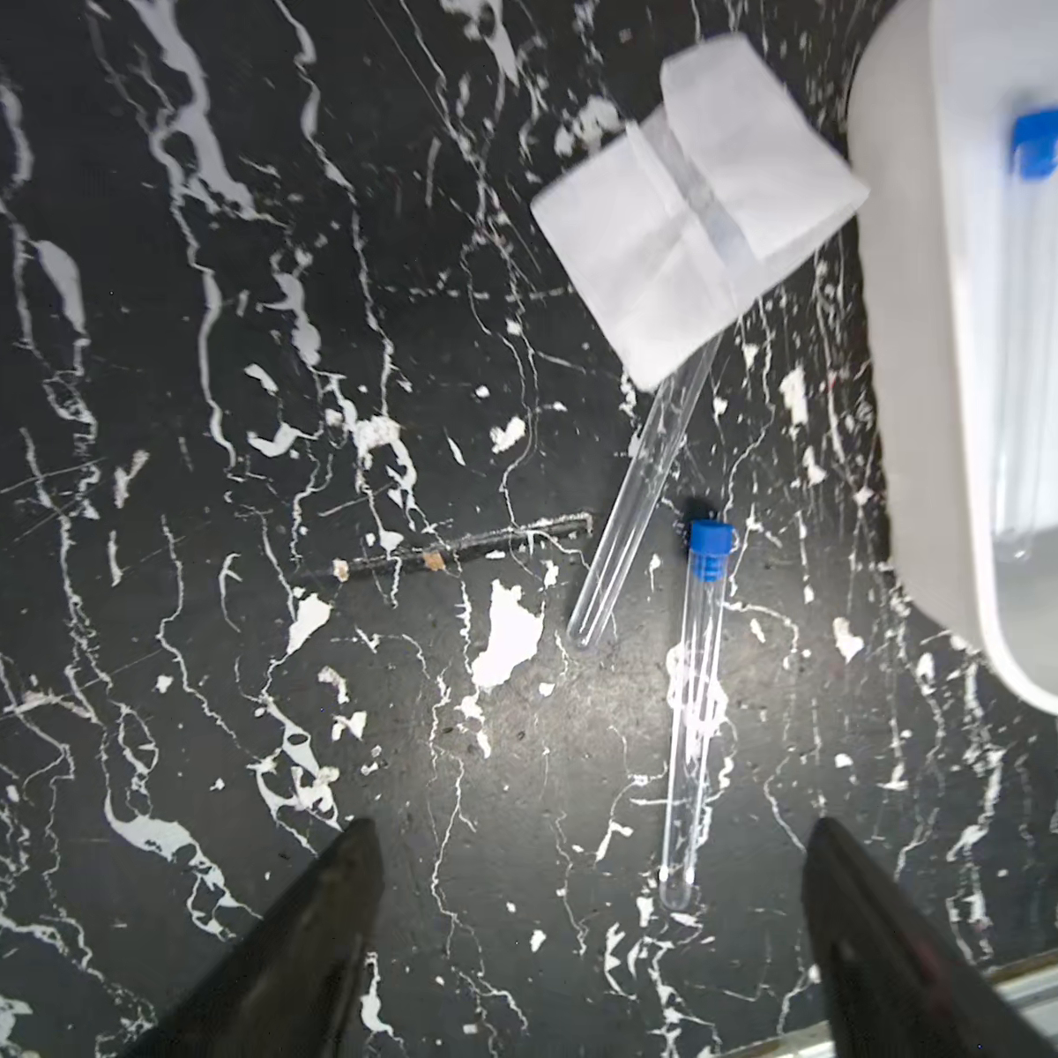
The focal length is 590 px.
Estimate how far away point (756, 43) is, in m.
0.209
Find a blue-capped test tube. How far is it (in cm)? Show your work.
Position in the image: (696, 692)
Endpoints: (684, 909), (707, 520)
Size in the image = sqrt((707 - 684)^2 + (909 - 520)^2) = 390 px
Actual size ≈ 16.8 cm
Distance = focal length * actual size / size in the image = 590 * 16.8 / 390 = 25.4 cm
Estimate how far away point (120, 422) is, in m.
0.199
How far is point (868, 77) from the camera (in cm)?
19.5
